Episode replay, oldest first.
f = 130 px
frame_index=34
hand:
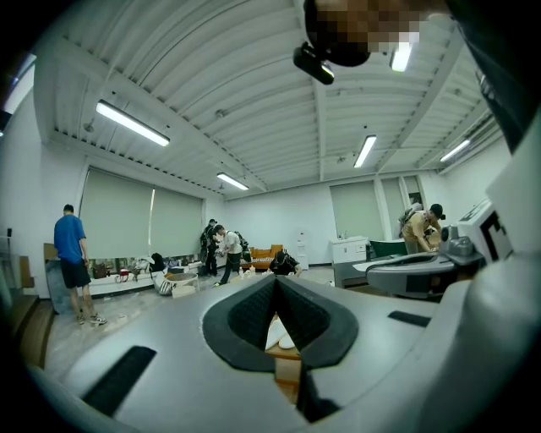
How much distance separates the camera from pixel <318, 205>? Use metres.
Depth: 3.86 m.

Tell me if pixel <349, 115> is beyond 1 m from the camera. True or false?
True.

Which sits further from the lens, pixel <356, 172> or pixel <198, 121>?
Looks like pixel <356, 172>.

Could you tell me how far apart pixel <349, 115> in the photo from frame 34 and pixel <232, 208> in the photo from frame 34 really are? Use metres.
The distance is about 4.50 m.

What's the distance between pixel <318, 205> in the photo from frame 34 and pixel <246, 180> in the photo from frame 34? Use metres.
Just about 2.35 m.

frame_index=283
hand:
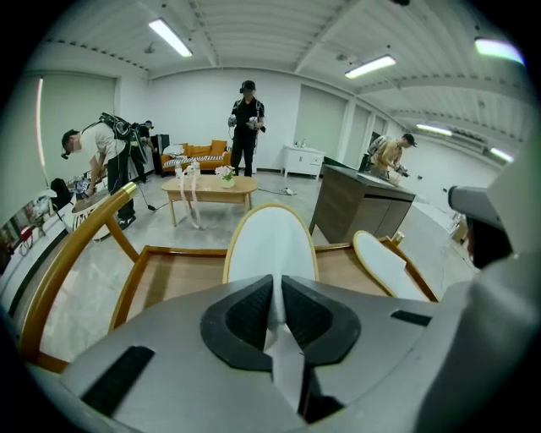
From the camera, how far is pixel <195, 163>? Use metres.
Depth: 1.14 m.

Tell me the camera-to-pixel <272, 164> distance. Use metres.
Pixel <272, 164> sits about 3.34 m away.

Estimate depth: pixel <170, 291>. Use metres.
Roughly 0.16 m from the viewpoint.

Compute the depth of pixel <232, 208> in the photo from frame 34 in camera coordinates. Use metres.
It's roughly 4.81 m from the lens.

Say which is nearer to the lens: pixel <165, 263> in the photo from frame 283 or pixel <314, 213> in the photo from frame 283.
That's pixel <165, 263> in the photo from frame 283.

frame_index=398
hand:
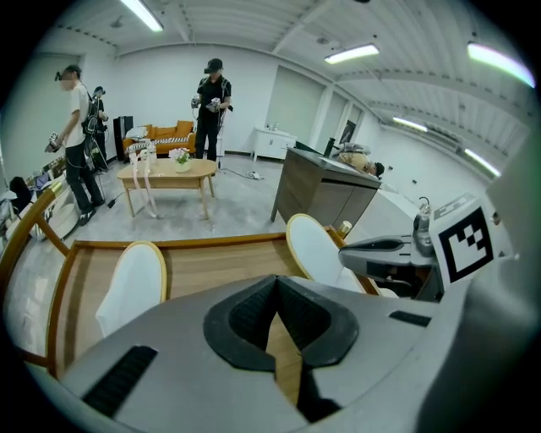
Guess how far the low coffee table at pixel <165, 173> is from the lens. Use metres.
The low coffee table at pixel <165, 173> sits about 0.81 m away.

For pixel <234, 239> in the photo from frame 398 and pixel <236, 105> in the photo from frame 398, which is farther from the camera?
I'd go with pixel <236, 105> in the photo from frame 398.

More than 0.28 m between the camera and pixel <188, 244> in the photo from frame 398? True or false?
False.

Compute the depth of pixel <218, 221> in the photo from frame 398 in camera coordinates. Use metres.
1.18 m.

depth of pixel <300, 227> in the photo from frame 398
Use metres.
Depth: 0.27 m.

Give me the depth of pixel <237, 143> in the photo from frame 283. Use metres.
Looks like 1.76 m.

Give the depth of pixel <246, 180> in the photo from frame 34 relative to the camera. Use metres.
Around 3.82 m.

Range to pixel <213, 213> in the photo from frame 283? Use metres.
Depth: 1.48 m.

